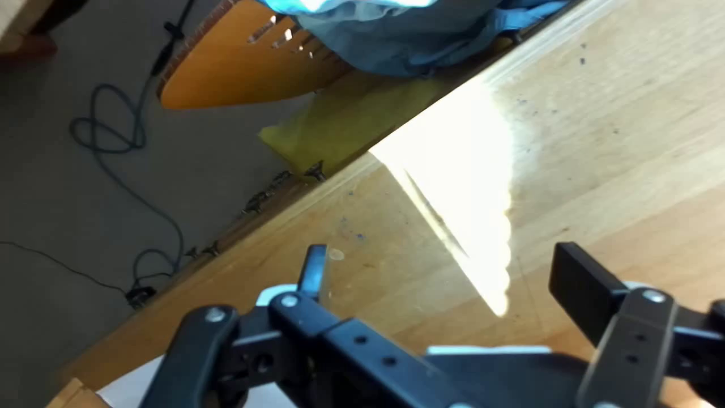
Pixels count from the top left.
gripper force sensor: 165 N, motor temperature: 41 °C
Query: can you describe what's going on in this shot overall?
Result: a black gripper is held over a light wooden surface with a strong patch of light on it. past the edge there's a grey floor with a dark cable, and near the top there's some blue fabric next to an orange-brown wooden thing.
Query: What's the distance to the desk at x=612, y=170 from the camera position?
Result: 36.5 centimeters.
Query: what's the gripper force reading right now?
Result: it's 165 N
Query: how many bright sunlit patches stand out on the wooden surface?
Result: there's one big bright patch on the wood.
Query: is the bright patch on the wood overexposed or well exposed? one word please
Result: overexposed
